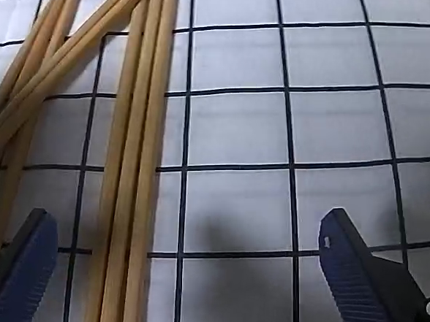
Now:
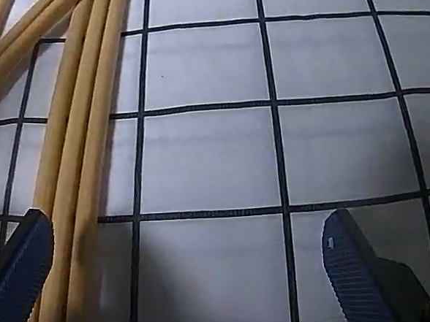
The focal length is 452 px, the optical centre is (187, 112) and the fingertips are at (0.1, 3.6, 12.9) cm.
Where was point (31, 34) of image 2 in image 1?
[101, 27]
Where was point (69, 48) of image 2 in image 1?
[132, 40]
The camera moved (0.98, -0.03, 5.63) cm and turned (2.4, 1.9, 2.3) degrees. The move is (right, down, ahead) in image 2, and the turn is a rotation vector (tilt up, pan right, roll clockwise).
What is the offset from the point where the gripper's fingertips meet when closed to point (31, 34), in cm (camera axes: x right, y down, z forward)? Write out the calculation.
Match in image 1: (101, 27)
Lens distortion: too large to triangulate
Depth ≈ 18.0 cm
Right of the camera ≈ -6.6 cm
Down from the camera ≈ -3.3 cm
Offset = (right, down, depth) − fingertips = (-6.6, -3.3, 18.0) − (0.1, 3.6, 12.9) = (-6.7, -6.9, 5.1) cm
Would closing now pinch that exact spot? no
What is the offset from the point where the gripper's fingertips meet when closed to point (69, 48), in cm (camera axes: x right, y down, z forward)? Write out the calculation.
Match in image 1: (132, 40)
Lens distortion: small
With the camera's turn undone = (132, 40) rotated by (-2.4, -1.9, -2.3) degrees = (115, 62)
Disparity in x = 115 − 69 = 46 px
Pixels from centre = 115 − 187 = -72 px
Depth = (focal length × move right − pixels from centre × move ahead) / disparity = (452 × 0.98 − (-72) × 5.63) / 46 = (442.96 − (-405.36)) / 46 = 848.32 / 46 = 18.4 cm
Right of the camera ≈ -5.0 cm
Down from the camera ≈ -2.7 cm
Offset = (right, down, depth) − fingertips = (-5.0, -2.7, 18.4) − (0.1, 3.6, 12.9) = (-5.1, -6.3, 5.5) cm
Would closing now pinch that exact spot? no
